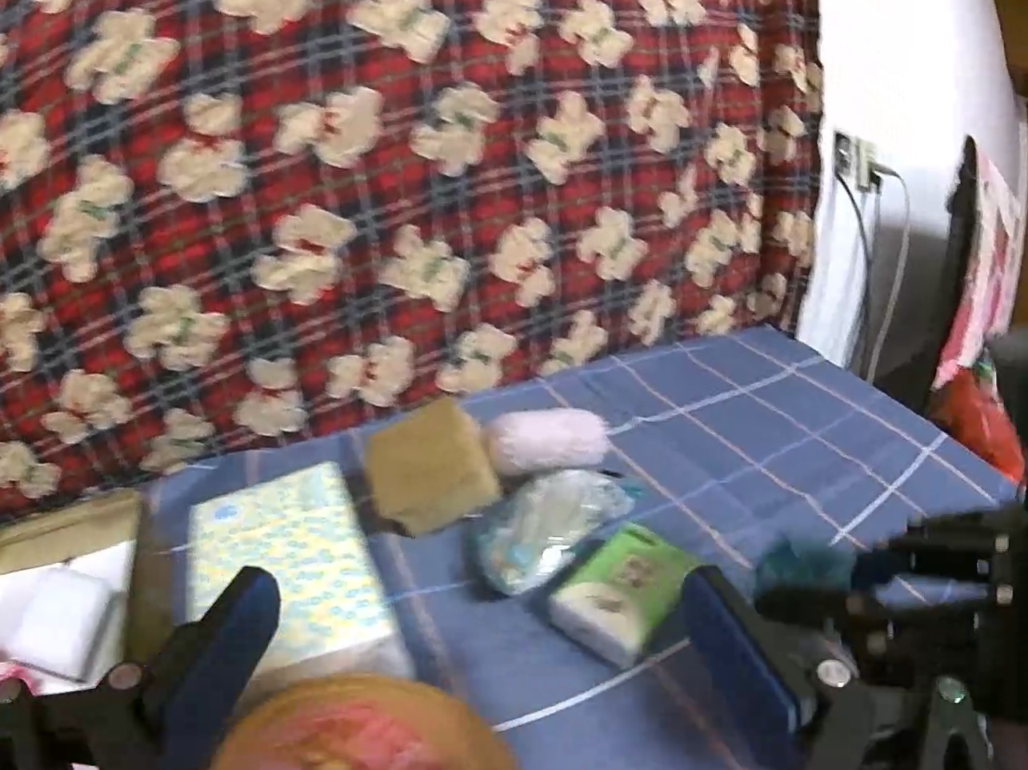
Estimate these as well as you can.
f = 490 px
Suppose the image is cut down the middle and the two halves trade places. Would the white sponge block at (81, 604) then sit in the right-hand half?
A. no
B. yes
B. yes
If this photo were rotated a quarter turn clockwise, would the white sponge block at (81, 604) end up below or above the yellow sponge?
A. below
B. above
B. above
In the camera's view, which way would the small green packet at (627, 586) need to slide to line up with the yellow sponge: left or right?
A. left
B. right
A. left
